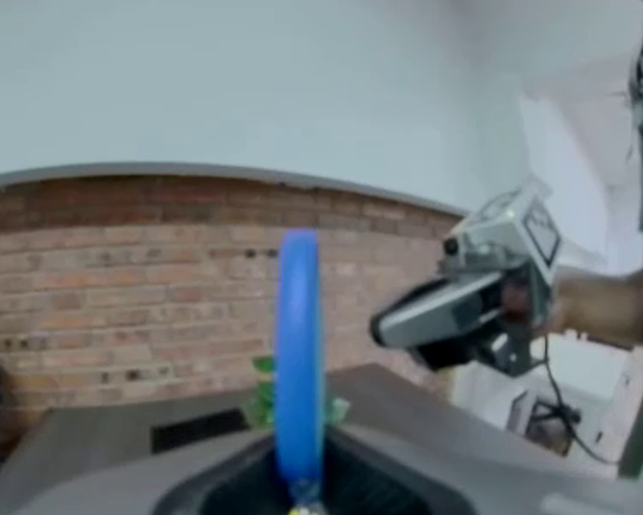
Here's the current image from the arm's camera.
[request] Can you tell how far pixel [93, 169] is from the camera?
[reply] 49.7 centimeters
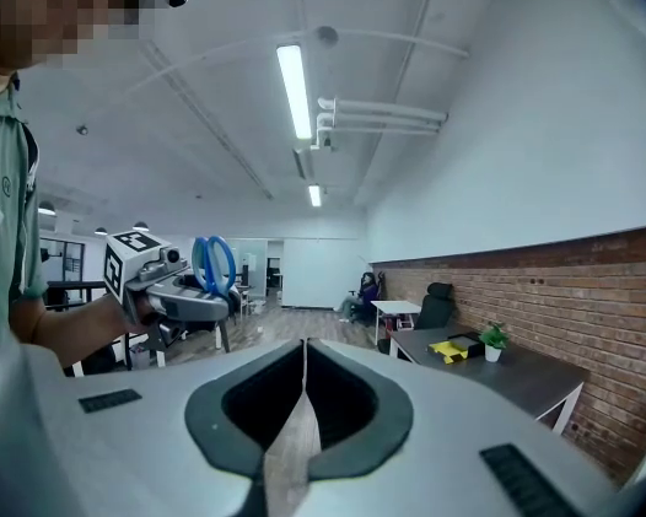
[request] Can you tell how far the scissors seen at [213, 263] is from the camera?
[reply] 18.1 centimeters
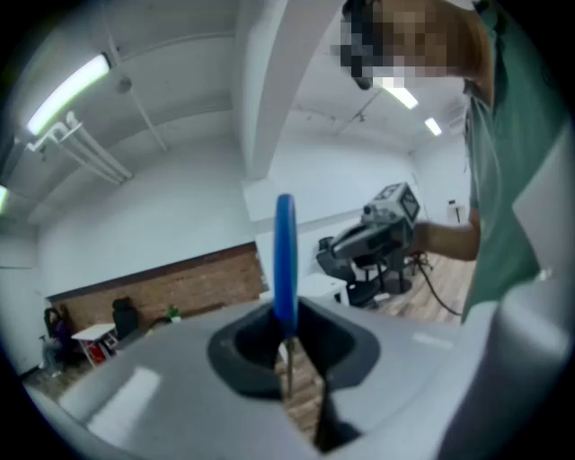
[request] Can you tell how far pixel [162, 251] is from the camera?
[reply] 126.2 centimeters
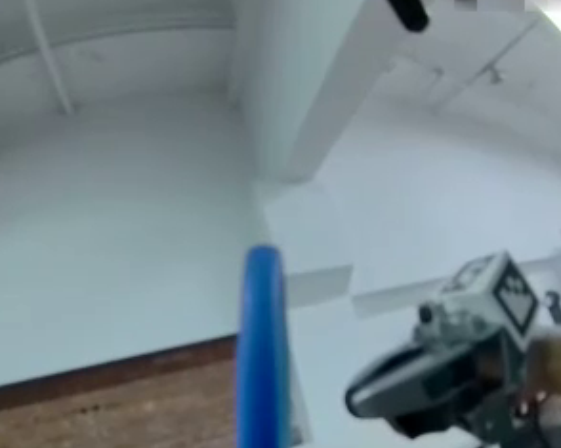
[request] Can you tell how far pixel [388, 143] is from the camera?
[reply] 228.4 centimeters
